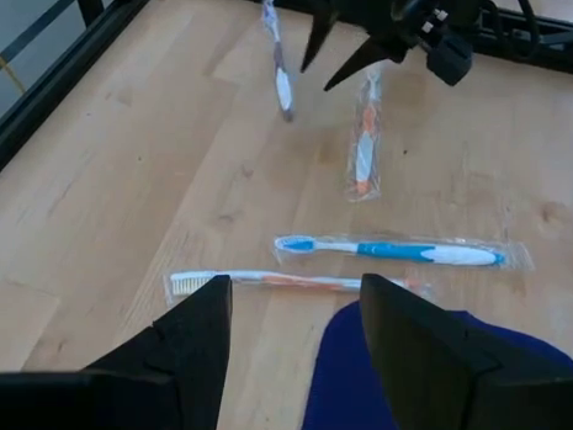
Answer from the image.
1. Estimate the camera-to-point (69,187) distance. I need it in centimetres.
32.0 cm.
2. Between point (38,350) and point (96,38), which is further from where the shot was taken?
Point (96,38).
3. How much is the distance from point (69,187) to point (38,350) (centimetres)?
13.4 cm.
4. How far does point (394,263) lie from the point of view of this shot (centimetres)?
31.8 cm.
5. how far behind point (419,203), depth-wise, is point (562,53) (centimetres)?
11.2 cm.
